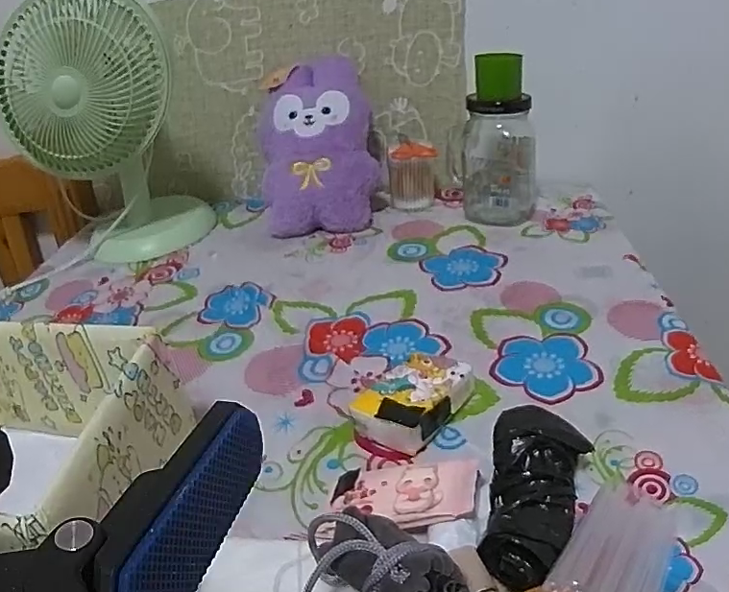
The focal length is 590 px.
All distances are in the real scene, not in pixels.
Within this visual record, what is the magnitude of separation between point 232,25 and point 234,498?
2.400ft

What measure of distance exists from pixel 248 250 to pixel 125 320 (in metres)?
0.17

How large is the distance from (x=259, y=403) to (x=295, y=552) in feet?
0.50

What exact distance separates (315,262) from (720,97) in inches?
23.12

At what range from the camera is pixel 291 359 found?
0.47 meters

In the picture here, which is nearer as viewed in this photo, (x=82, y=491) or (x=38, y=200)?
(x=82, y=491)

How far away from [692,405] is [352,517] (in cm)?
25.1

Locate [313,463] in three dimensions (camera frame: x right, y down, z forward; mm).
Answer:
(-35, 105, 363)

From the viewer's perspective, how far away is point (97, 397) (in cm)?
35.9

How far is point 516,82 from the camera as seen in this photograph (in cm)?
58.3

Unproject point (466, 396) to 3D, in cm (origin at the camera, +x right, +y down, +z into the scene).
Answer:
(6.6, 6.8, 38.8)

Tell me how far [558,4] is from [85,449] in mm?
697

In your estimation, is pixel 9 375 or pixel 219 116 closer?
pixel 9 375

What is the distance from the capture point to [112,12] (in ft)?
1.69

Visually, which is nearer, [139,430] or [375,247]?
[139,430]

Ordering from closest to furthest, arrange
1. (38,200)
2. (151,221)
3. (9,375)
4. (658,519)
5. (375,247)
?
1. (658,519)
2. (9,375)
3. (375,247)
4. (151,221)
5. (38,200)

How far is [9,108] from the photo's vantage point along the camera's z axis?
557 mm

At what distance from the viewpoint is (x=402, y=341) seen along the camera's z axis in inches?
18.61

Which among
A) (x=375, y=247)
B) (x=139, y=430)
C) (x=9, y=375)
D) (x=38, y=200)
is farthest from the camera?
(x=38, y=200)

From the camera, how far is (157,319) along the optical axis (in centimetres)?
54.5

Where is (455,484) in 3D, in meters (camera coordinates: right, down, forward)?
(0.044, 0.099, 0.298)

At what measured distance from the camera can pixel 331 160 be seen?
654mm

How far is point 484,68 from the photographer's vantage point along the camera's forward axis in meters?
0.58
